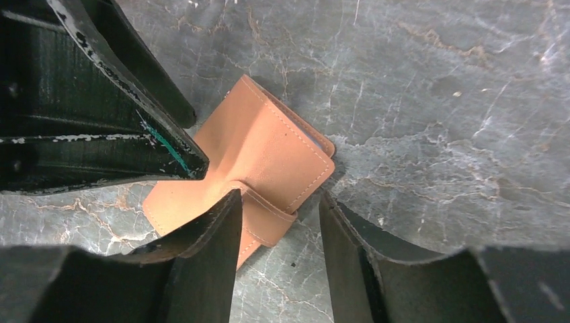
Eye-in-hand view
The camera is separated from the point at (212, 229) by 9.2 centimeters.
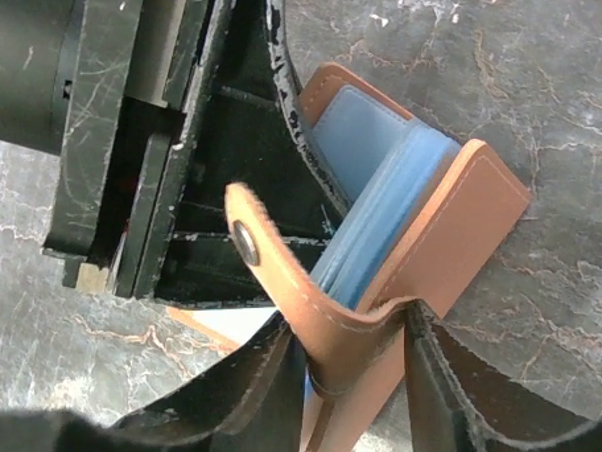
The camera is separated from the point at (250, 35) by 13.3 centimeters.
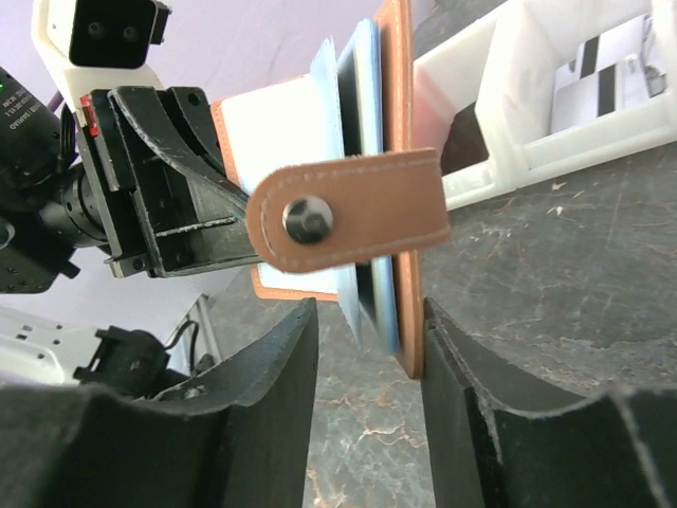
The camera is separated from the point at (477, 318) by 33.0 centimeters.
